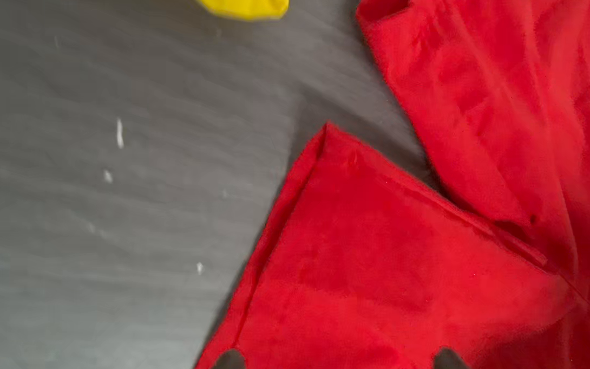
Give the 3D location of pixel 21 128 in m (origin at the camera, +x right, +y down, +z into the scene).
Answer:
(-0.105, -0.021, 0.152)

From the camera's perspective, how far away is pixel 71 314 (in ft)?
0.531

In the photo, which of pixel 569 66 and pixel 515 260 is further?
pixel 569 66

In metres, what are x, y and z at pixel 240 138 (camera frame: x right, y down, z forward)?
(-0.027, -0.022, 0.187)

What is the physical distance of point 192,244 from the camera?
0.180 metres

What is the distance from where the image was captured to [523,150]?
0.762ft

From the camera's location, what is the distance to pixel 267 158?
0.633 feet

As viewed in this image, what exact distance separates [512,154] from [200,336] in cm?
21.6

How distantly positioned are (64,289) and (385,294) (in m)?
0.154

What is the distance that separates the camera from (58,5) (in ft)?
0.509

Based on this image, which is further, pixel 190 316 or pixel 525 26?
pixel 525 26

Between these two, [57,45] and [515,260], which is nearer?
[57,45]

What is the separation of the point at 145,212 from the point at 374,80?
14.5cm

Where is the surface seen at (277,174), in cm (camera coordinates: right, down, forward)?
(-0.8, -0.6, 19.6)

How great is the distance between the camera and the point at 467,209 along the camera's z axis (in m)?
0.234

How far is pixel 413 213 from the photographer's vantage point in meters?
0.213

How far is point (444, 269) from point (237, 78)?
0.519 feet

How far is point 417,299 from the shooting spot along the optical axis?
21.1 centimetres

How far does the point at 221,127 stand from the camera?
0.601 ft

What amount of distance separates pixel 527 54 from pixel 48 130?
28.1cm

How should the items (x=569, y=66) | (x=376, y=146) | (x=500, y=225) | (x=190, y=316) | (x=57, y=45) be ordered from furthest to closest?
(x=569, y=66), (x=500, y=225), (x=376, y=146), (x=190, y=316), (x=57, y=45)

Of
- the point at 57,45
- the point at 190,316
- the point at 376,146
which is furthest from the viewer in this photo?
the point at 376,146

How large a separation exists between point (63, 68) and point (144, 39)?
0.109ft
